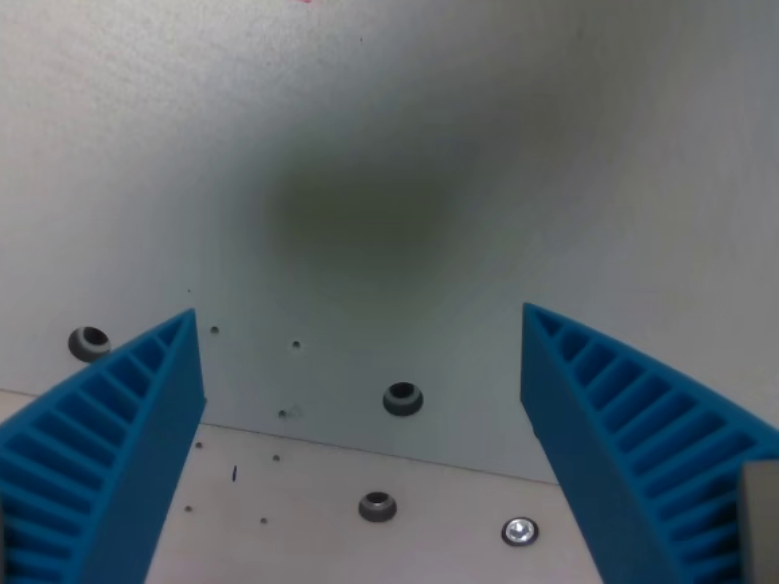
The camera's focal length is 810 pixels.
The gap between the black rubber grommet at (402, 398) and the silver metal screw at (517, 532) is 7.4 cm.
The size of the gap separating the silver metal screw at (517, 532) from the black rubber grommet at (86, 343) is 20.1 cm.
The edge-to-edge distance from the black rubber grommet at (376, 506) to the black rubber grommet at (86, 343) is 13.6 cm.
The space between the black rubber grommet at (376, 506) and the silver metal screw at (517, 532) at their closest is 5.2 cm.
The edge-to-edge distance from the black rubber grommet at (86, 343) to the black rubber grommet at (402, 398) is 12.3 cm.
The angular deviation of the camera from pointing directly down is 25°.
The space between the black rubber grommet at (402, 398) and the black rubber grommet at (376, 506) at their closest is 4.2 cm.
